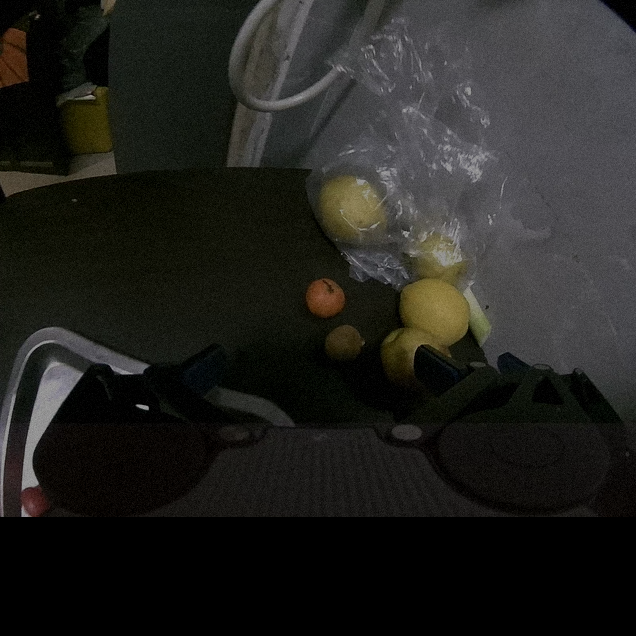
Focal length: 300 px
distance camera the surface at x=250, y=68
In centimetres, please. ~42 cm.
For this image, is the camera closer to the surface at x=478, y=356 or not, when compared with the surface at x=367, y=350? No.
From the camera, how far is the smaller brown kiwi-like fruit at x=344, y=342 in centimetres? ~20 cm.
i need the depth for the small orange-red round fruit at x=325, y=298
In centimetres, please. ~22 cm.
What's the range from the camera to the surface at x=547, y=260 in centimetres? ~20 cm.
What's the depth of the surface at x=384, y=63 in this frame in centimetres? ~20 cm.
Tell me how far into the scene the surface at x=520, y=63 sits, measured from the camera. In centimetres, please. ~17 cm.
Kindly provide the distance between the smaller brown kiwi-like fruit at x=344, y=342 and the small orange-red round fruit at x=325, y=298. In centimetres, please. ~4 cm.
